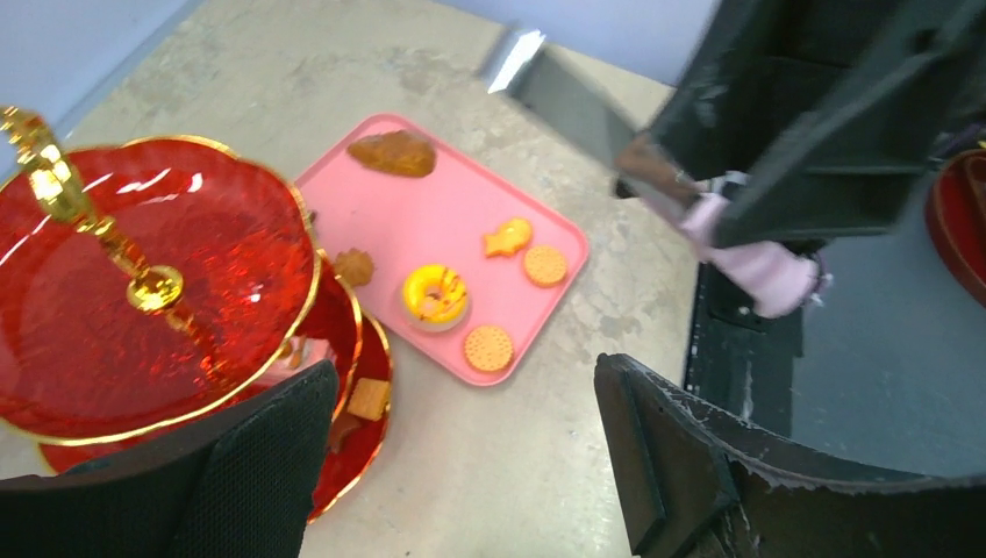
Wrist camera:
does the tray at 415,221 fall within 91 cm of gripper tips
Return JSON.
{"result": true}

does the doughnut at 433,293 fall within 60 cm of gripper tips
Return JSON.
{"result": true}

